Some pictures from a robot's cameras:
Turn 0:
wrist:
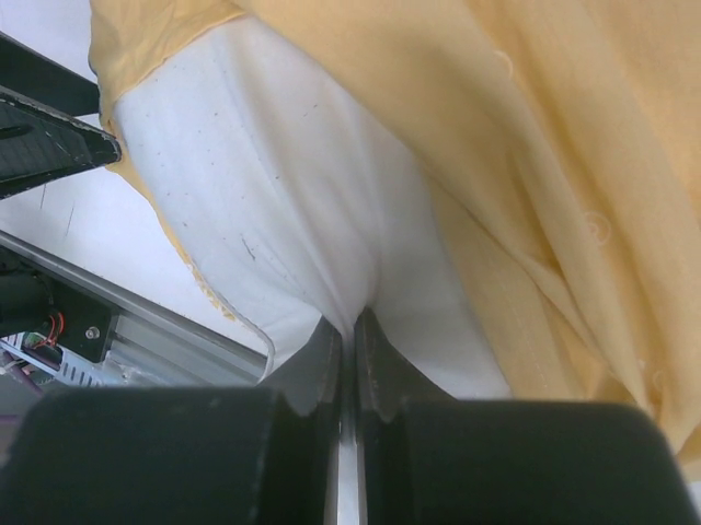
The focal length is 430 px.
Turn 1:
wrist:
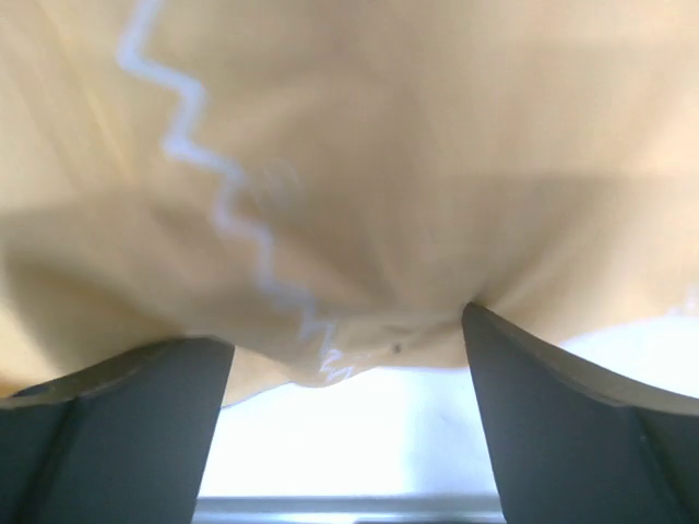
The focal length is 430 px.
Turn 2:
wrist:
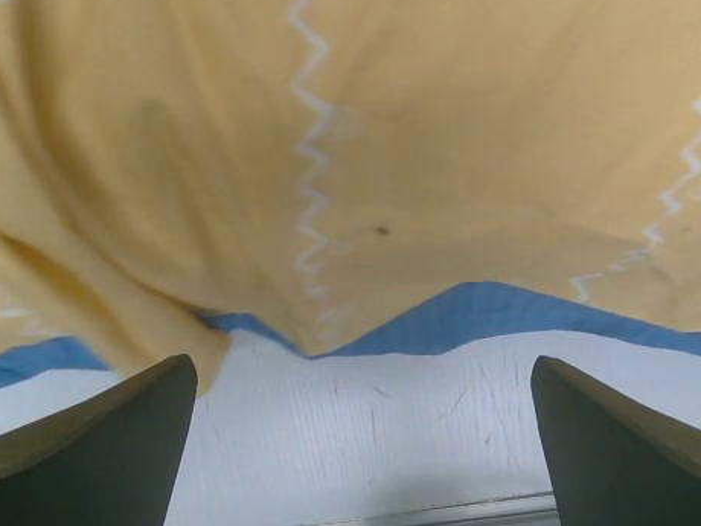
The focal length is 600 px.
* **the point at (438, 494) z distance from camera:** 37 centimeters.
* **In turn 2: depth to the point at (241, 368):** 37 centimeters.
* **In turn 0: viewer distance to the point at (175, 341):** 44 centimeters.
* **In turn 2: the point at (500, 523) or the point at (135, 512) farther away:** The point at (500, 523).
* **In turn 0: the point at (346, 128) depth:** 16 centimeters.
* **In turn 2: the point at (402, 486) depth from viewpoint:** 37 centimeters.
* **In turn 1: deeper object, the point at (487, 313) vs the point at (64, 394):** The point at (487, 313).
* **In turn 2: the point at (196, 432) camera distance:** 37 centimeters.
